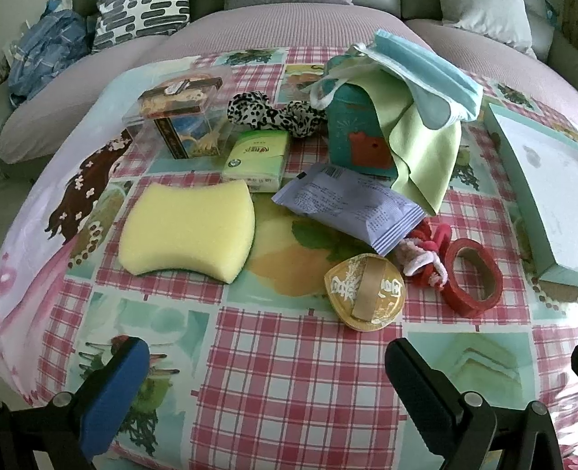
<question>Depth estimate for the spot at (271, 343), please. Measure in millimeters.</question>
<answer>163 millimeters, roughly.</answer>
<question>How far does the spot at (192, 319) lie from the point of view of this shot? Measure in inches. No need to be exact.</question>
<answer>Maybe 7 inches.</answer>
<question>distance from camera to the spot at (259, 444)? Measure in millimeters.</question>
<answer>Depth: 126 millimeters.</answer>
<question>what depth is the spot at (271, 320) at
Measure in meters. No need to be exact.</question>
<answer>Estimated at 0.17 meters.</answer>
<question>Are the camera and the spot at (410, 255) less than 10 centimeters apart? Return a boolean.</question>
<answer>False</answer>
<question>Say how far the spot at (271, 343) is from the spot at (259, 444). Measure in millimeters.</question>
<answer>Roughly 64 millimeters in a straight line.</answer>
